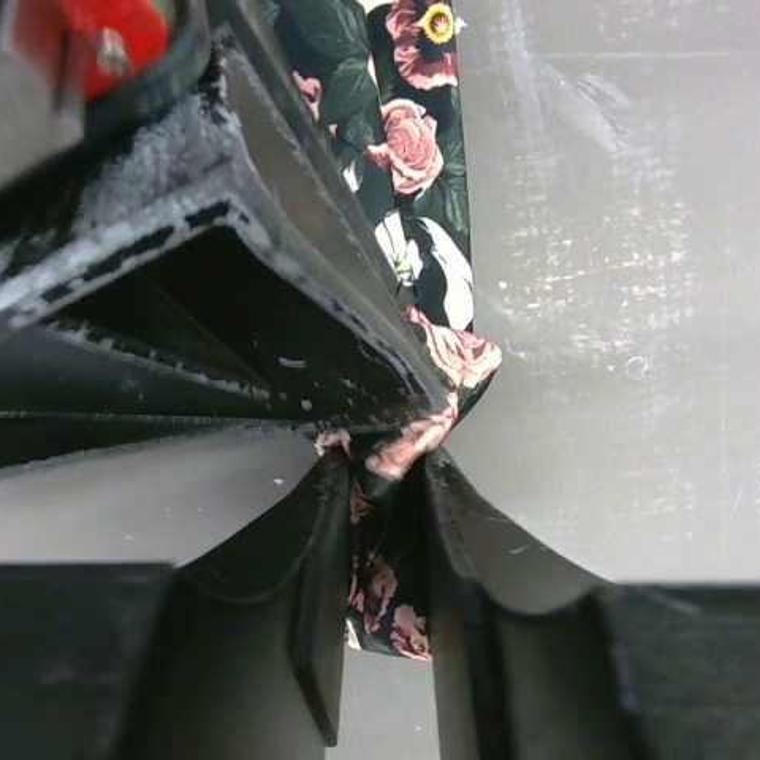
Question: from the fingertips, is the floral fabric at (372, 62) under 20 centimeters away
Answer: yes

